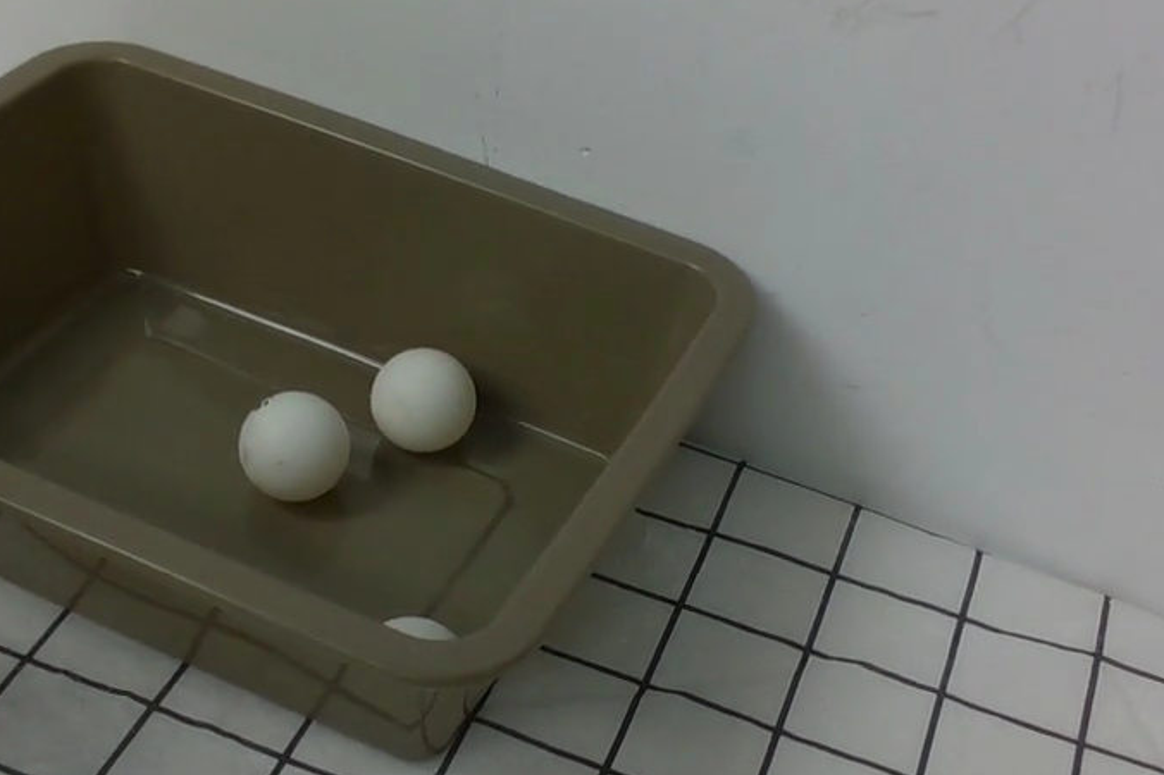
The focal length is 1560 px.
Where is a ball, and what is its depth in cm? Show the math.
Position in the image: (422, 384)
Endpoints: (371, 400), (476, 400)
Apparent span = 476 - 371 = 105 px
Physical span ≈ 3.9 cm
Distance = focal length * physical span / apparent span = 1560 * 3.9 / 105 = 57.9 cm
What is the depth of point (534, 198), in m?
0.565
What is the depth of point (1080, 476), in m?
0.551
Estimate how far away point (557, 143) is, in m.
0.561
